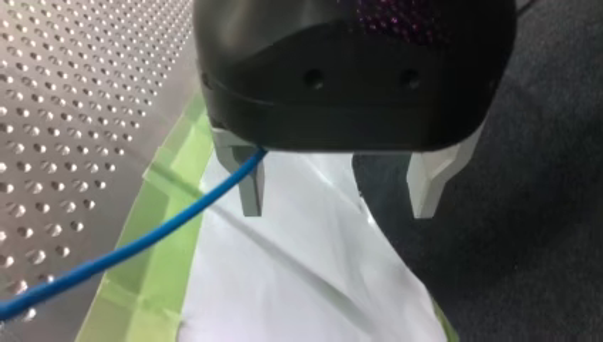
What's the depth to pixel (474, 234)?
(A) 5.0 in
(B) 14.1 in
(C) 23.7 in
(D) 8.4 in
C

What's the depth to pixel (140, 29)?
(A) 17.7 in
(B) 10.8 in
A

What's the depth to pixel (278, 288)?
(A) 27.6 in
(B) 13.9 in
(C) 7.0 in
B

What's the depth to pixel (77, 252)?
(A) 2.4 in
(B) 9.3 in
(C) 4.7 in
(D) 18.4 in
B

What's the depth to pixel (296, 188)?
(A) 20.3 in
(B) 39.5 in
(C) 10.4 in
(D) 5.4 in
A

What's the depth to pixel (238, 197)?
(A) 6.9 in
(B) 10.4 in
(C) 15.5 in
C

